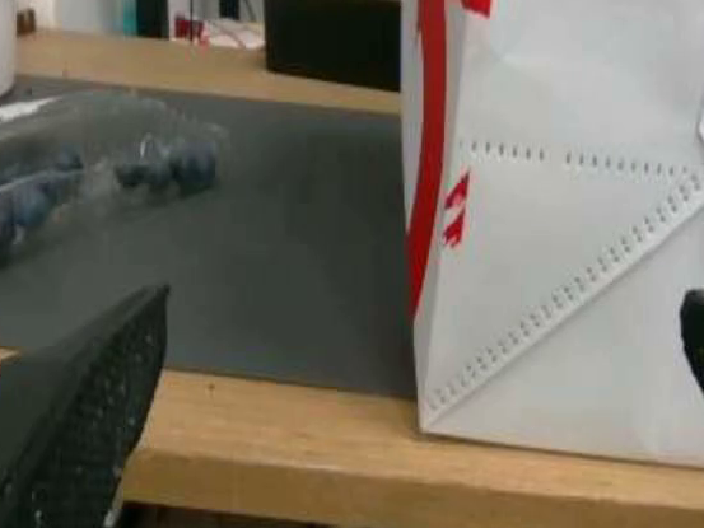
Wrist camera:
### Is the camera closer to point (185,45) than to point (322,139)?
No

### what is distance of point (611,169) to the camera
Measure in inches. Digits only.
7.9

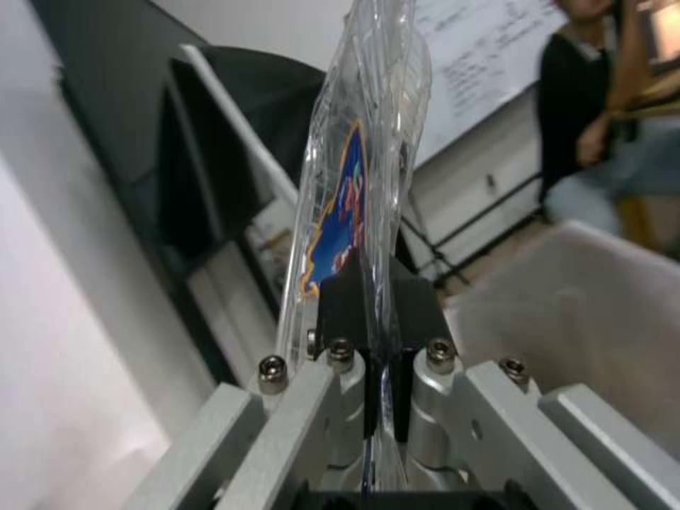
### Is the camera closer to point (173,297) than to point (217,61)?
Yes

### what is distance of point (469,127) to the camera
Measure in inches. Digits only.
89.5

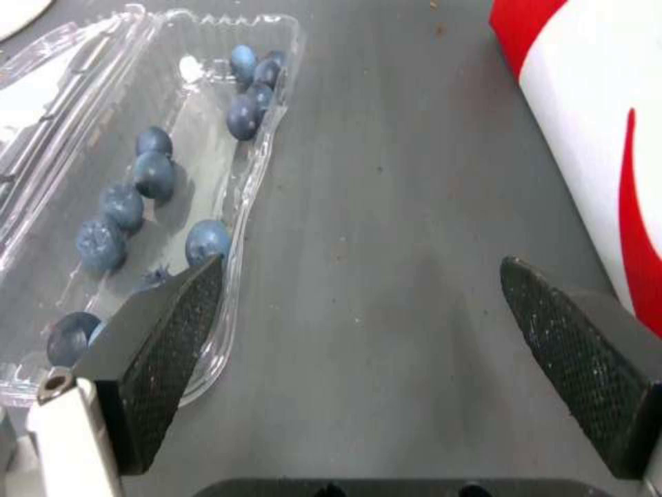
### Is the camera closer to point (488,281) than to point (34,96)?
Yes

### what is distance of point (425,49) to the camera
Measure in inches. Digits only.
10.2

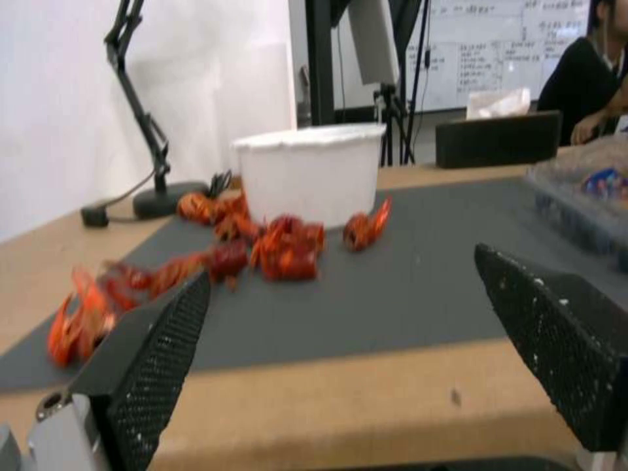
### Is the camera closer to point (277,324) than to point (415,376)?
No

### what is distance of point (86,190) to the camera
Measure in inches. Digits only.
30.3

